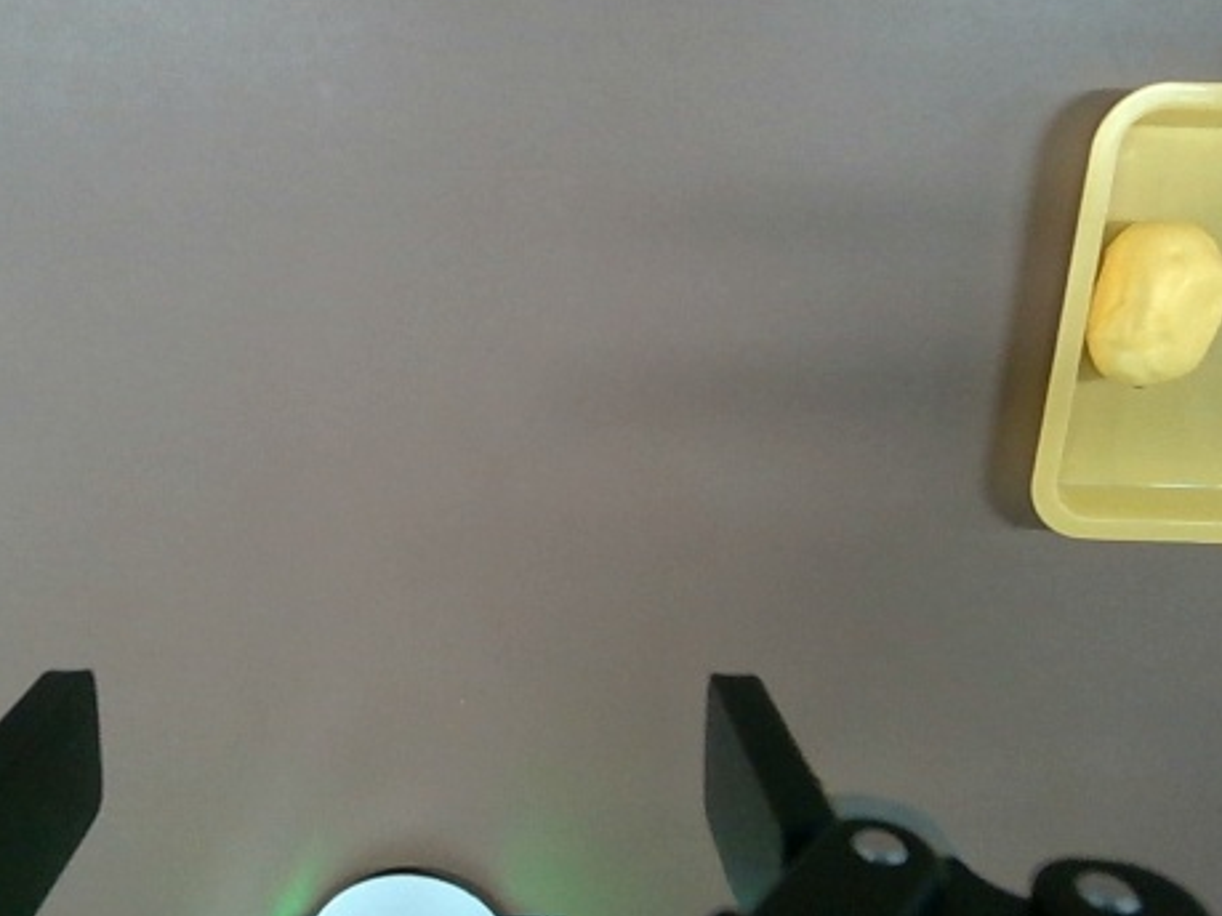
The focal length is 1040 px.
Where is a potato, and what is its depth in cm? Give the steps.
Location: (1162, 288)
Opposite edges: (1139, 384), (1179, 221)
Apparent span = √((1179 − 1139)² + (384 − 221)²) = 168 px
Actual span ≈ 8.8 cm
Distance = focal length × actual span ÷ apparent span = 1040 × 8.8 ÷ 168 = 54.5 cm
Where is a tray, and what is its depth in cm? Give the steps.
Location: (1196, 459)
Opposite edges: (1172, 83), (1172, 539)
Apparent span = 539 − 83 = 456 px
Actual span ≈ 25.9 cm
Distance = focal length × actual span ÷ apparent span = 1040 × 25.9 ÷ 456 = 59.1 cm
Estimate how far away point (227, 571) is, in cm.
64.7
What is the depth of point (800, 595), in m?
0.634
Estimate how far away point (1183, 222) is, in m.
0.556
